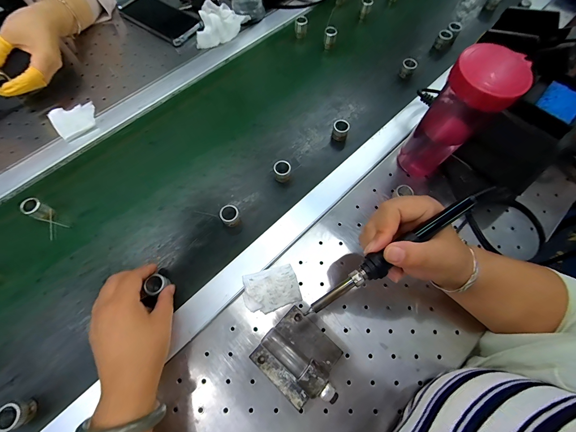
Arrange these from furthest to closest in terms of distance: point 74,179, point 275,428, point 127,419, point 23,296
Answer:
point 74,179 > point 23,296 > point 275,428 > point 127,419

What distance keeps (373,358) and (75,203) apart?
45.9 centimetres

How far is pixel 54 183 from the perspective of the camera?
40.5cm

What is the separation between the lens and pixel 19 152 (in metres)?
0.43

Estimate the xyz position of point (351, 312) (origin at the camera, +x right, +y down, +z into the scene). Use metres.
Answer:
(0.080, 0.122, 0.343)

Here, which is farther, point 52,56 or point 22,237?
point 52,56

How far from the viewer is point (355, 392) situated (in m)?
0.31

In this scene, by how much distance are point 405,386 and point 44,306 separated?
45.3cm

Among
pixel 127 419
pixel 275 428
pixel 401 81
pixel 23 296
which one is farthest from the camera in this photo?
pixel 401 81

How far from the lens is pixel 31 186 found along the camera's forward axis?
403 mm

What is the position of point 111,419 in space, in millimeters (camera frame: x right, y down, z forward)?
(-150, 172, 229)

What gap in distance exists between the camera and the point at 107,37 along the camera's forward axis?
54.0cm

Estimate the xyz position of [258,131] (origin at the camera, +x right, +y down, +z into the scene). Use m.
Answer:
(-0.049, -0.138, 0.445)

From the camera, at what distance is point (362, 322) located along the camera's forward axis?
0.34 metres

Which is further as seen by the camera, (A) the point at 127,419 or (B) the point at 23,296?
(B) the point at 23,296

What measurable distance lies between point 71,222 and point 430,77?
2.269 ft

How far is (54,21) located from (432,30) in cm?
77.4

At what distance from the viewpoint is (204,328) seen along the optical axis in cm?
33.3

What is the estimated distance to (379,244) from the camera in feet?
0.75

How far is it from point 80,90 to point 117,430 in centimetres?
51.9

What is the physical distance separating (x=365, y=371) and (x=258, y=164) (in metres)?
0.32

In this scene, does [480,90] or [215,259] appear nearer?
[480,90]

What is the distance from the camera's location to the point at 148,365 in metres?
0.26
